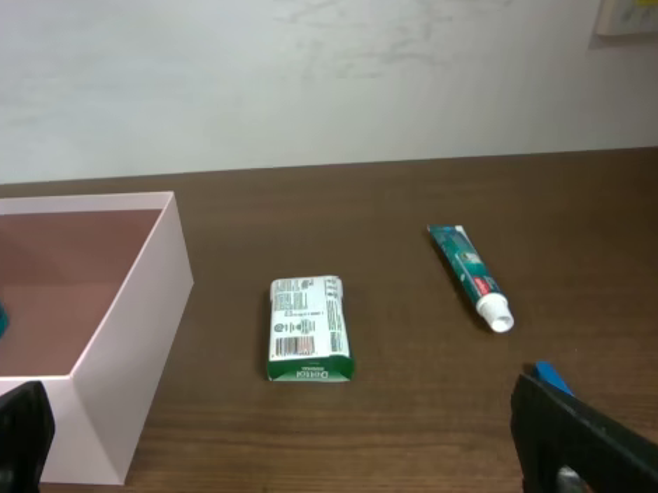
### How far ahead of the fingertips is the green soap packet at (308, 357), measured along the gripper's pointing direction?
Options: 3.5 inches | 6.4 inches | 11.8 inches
6.4 inches

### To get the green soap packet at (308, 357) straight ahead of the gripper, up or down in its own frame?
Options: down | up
down

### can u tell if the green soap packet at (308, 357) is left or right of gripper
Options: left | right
right

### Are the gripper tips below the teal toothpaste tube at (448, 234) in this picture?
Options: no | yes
yes

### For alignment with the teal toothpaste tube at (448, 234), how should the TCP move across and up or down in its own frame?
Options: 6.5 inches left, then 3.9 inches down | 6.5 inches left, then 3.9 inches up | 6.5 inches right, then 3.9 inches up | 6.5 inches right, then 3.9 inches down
6.5 inches right, then 3.9 inches down

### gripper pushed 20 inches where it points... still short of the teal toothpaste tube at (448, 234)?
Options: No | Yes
No

